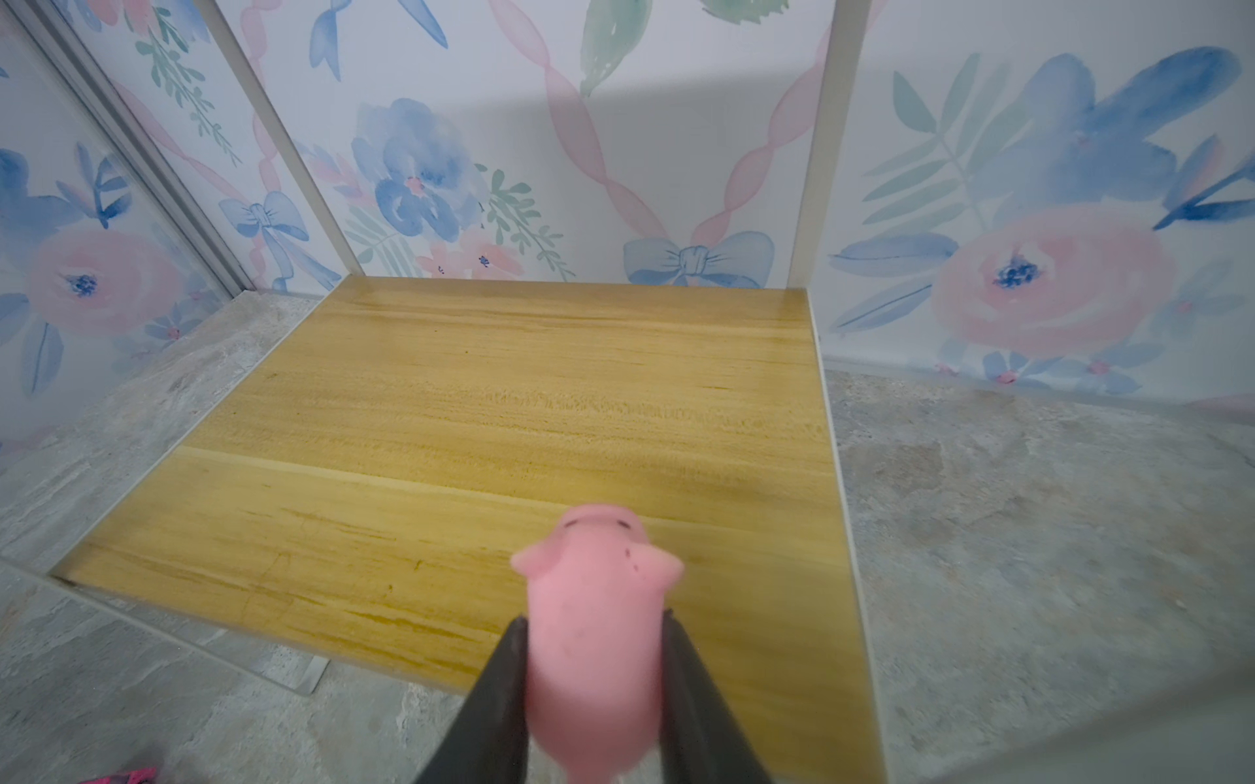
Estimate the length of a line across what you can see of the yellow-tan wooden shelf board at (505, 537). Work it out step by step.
Real size: about 18.9 cm
Edge pixels: (466, 688), (572, 284)
Size in pixels = sqrt((572 - 466)^2 + (688 - 284)^2) = 418 px
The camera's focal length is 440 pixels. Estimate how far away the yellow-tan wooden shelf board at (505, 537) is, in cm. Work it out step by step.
Depth = focal length * real size / size in pixels = 440 * 18.9 / 418 = 19.9 cm
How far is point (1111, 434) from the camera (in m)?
0.338
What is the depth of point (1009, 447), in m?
0.341
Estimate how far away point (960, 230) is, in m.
0.342
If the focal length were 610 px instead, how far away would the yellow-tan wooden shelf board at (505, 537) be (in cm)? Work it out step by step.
Depth = focal length * real size / size in pixels = 610 * 18.9 / 418 = 27.6 cm
